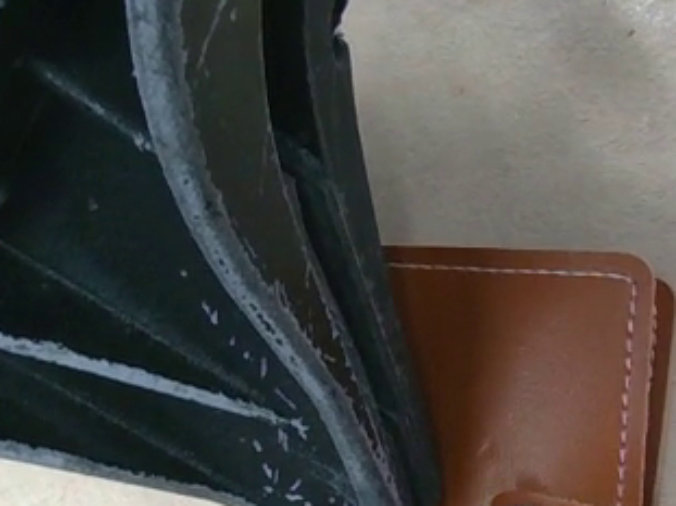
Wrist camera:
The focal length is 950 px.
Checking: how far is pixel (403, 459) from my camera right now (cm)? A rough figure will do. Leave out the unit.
14
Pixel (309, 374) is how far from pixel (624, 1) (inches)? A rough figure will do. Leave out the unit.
4
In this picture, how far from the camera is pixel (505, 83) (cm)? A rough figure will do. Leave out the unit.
19
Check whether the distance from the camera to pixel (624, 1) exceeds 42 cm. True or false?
False
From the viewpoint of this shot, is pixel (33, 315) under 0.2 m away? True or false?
True
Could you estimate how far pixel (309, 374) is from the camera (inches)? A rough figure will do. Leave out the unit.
5
